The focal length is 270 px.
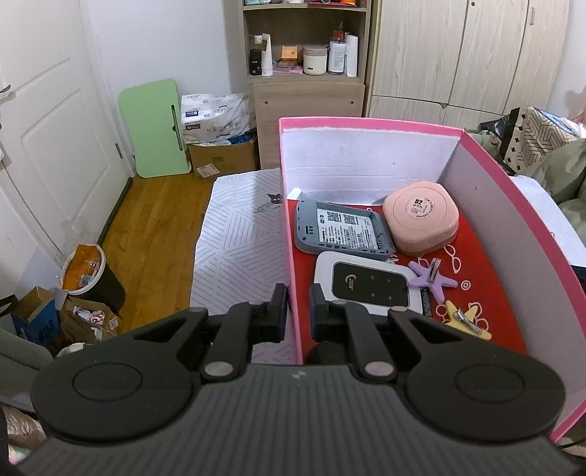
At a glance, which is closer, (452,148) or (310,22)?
(452,148)

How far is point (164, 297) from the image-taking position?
0.991 meters

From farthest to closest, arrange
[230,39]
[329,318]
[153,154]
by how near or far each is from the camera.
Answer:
[153,154] → [230,39] → [329,318]

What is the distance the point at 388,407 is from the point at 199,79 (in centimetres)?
153.5

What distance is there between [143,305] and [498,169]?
1177 millimetres

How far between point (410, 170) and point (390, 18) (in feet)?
2.910

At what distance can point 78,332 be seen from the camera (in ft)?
2.234

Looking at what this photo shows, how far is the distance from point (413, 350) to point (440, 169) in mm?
282

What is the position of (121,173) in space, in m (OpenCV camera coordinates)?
(-1.076, -0.337, 1.395)

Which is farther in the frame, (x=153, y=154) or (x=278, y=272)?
(x=153, y=154)

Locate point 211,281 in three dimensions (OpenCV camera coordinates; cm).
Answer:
(-7.8, 4.8, 23.5)

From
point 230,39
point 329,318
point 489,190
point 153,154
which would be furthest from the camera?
point 153,154

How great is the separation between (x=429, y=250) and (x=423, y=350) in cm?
20.7

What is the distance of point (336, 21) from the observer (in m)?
0.983

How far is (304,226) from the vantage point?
251 mm

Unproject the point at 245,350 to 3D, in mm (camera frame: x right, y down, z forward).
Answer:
(-14, 33, 68)

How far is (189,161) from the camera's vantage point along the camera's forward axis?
4.851ft

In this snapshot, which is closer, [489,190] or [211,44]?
[489,190]

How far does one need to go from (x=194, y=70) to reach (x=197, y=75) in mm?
37

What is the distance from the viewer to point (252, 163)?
1.378 metres

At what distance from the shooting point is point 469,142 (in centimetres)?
24.2

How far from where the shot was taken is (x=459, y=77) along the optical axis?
91.4cm

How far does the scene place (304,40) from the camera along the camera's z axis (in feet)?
3.467
